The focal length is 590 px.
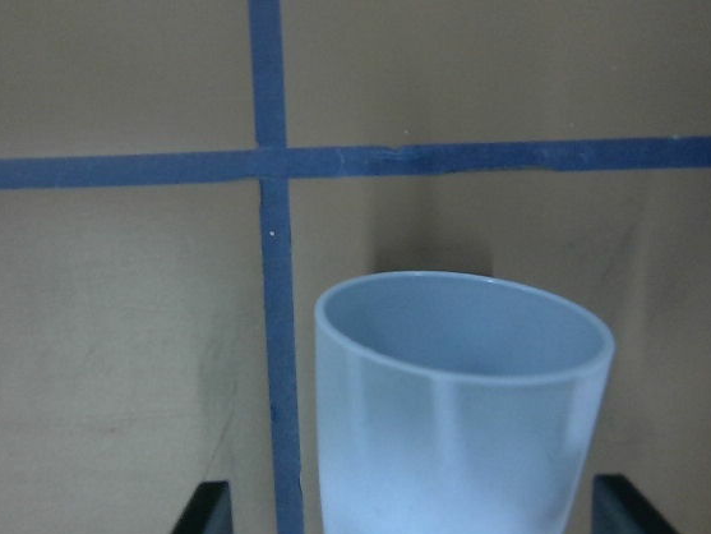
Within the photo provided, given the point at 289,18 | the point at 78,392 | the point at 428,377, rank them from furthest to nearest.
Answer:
the point at 78,392 > the point at 289,18 > the point at 428,377

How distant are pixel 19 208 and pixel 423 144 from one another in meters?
0.139

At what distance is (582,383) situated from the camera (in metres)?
0.149

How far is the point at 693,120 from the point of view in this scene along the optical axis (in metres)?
0.192

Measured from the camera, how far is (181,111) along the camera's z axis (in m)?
0.197

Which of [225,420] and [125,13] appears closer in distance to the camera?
[125,13]

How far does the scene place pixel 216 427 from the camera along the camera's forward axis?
0.214m

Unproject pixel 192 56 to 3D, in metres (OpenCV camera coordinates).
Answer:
(-0.053, -0.068, 0.194)

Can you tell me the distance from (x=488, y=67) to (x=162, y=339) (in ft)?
0.472

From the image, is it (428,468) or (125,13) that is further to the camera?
(125,13)

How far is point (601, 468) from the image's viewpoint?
0.697ft

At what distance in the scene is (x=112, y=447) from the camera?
21.6 cm

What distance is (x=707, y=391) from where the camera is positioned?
0.207m

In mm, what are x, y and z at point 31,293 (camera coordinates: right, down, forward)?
(-113, 9, 208)

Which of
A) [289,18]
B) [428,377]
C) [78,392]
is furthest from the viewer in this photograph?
[78,392]

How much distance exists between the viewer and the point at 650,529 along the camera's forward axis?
115 mm

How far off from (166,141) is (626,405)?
18.4cm

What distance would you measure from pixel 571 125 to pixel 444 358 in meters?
0.087

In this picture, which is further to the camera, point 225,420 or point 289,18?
point 225,420

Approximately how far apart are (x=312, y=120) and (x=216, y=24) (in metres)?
0.043

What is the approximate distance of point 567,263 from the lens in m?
0.200

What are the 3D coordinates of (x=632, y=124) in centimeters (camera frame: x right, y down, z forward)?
(9.1, -4.7, 19.3)
